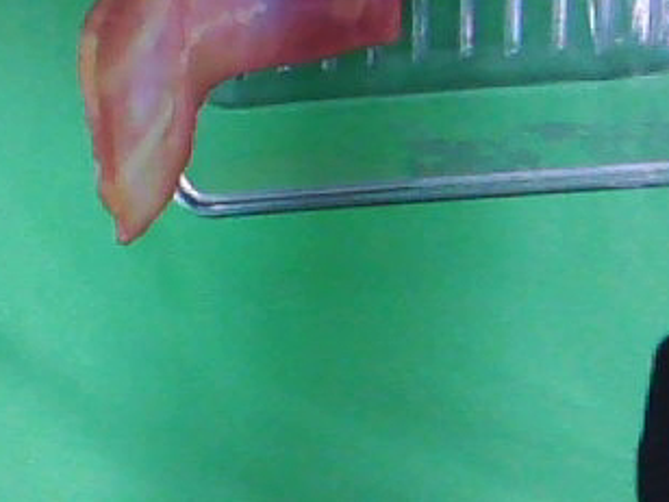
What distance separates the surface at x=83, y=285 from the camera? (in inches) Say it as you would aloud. Eleven inches
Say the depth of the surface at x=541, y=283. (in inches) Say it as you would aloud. Eleven inches
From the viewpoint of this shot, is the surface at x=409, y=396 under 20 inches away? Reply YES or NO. YES
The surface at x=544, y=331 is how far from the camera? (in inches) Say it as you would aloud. Twelve inches
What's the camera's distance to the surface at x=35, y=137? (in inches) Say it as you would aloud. Ten inches
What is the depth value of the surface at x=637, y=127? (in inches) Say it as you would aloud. Eleven inches
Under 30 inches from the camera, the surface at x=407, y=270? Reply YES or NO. YES
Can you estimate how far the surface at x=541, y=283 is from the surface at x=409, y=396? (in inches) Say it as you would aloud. Two inches
